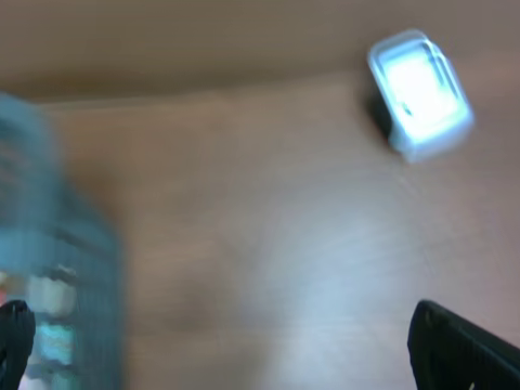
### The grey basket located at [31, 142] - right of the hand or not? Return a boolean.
false

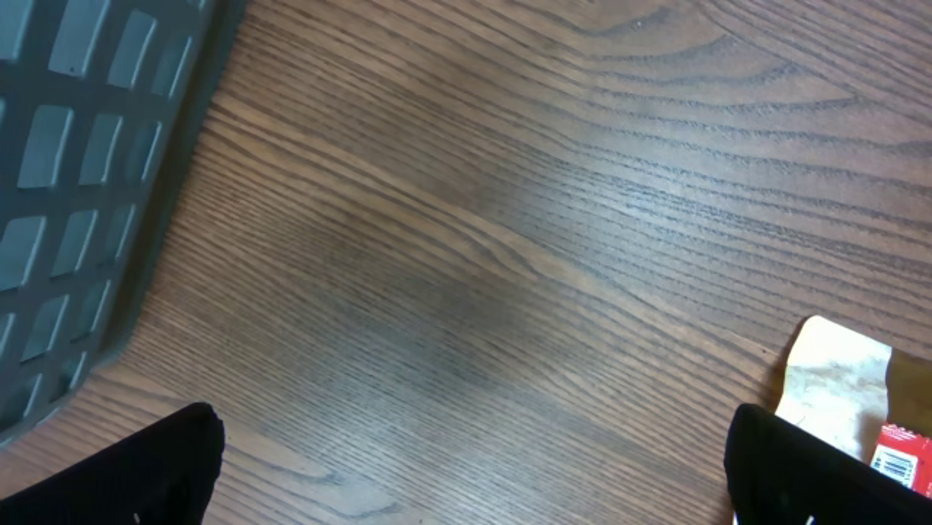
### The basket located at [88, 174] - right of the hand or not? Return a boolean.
false

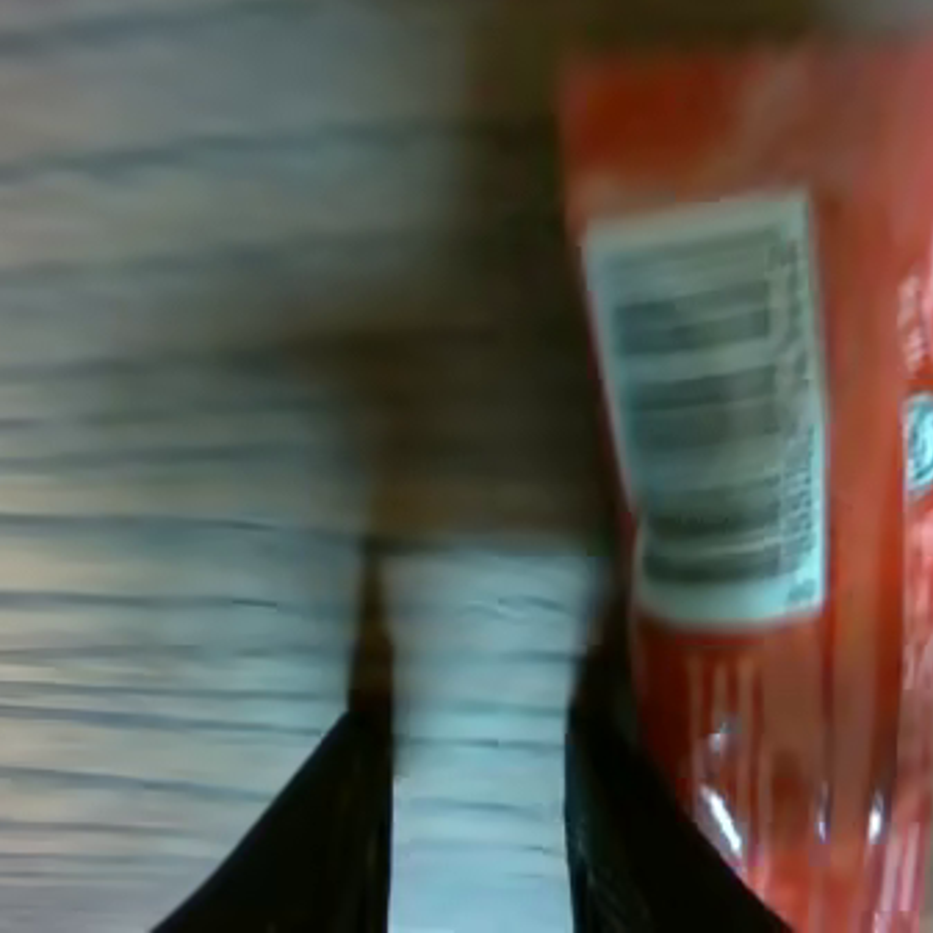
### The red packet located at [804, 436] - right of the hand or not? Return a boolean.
true

